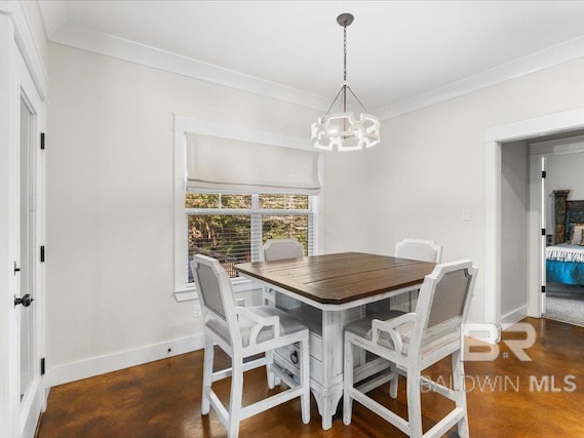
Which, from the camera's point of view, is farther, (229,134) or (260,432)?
(229,134)

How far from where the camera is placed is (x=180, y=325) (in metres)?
2.85

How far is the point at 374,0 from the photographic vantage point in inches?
79.7

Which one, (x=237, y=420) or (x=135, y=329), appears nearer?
(x=237, y=420)

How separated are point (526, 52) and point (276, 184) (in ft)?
8.30

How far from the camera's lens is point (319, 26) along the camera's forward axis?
2.31 metres

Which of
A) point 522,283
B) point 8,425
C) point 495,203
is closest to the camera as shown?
point 8,425

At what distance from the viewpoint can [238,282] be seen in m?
3.18

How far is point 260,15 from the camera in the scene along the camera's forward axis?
7.29ft

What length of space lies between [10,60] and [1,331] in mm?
1069

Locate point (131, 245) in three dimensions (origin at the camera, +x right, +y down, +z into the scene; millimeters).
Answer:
(-1304, 219, 2634)

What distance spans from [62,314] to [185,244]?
0.99 metres

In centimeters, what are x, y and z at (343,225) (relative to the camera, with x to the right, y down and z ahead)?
(66, 8, 394)

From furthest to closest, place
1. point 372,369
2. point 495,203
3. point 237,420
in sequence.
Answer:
point 495,203
point 372,369
point 237,420

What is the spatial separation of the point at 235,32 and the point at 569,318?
4591 millimetres

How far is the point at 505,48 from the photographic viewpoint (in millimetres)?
2529

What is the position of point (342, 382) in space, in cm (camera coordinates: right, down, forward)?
(30, 95, 182)

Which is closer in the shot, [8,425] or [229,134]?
[8,425]

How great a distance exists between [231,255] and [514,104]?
10.0 feet

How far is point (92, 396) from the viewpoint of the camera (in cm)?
220

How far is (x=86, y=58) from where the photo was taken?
245 cm

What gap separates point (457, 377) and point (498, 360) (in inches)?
51.3

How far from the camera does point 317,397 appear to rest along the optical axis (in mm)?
1813
